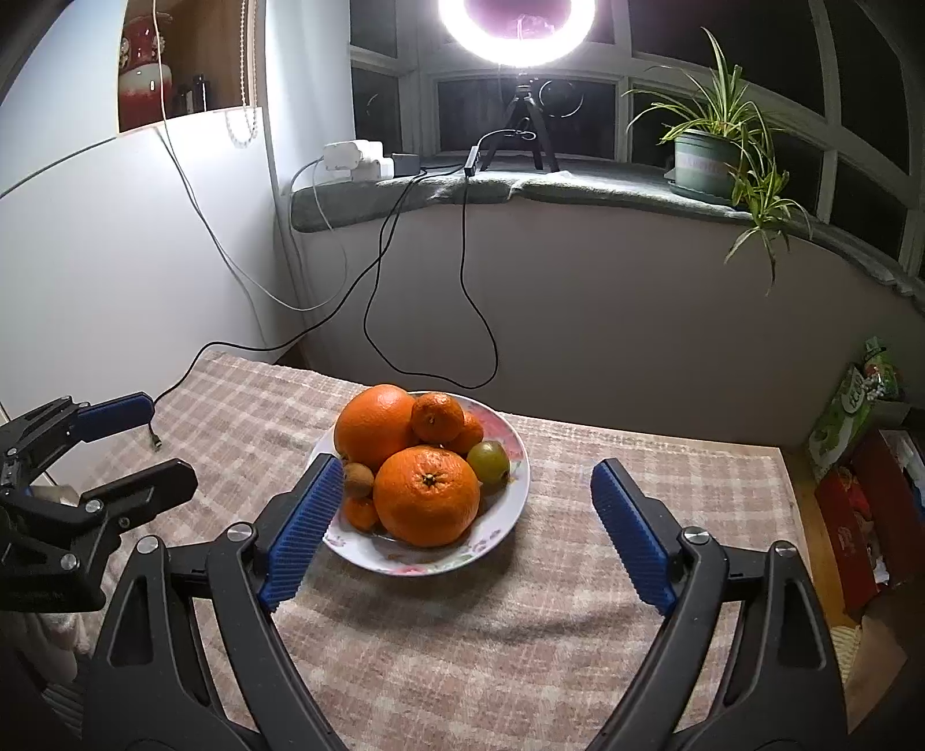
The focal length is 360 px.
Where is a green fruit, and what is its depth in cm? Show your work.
Pixel: (489, 463)
Endpoints: (478, 443), (501, 480)
Size in the image = √((501 − 478)² + (480 − 443)²) = 44 px
Physical size ≈ 3.2 cm
Depth = focal length × physical size / size in the image = 360 × 3.2 / 44 = 26.2 cm
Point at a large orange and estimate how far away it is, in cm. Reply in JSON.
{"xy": [425, 489], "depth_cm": 21.6}
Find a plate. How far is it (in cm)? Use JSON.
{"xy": [380, 554], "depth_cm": 21.3}
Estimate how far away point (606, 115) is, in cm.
91.5
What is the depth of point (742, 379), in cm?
50.8
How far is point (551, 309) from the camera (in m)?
0.562
